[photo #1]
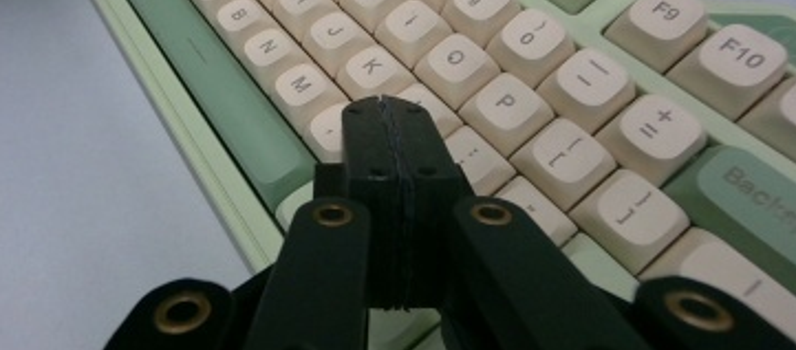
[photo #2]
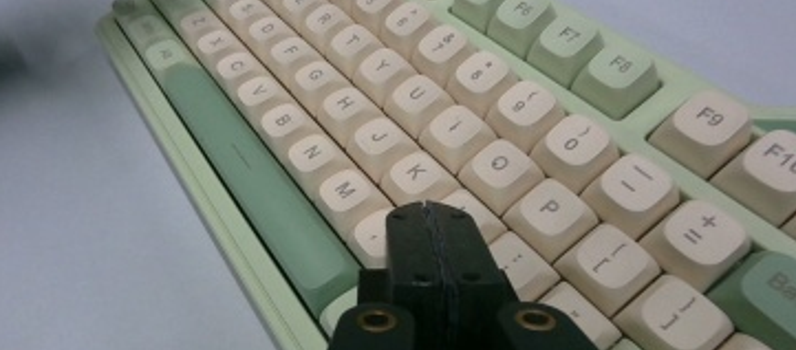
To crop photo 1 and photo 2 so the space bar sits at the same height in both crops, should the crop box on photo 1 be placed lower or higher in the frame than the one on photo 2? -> higher
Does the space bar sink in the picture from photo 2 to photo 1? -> no
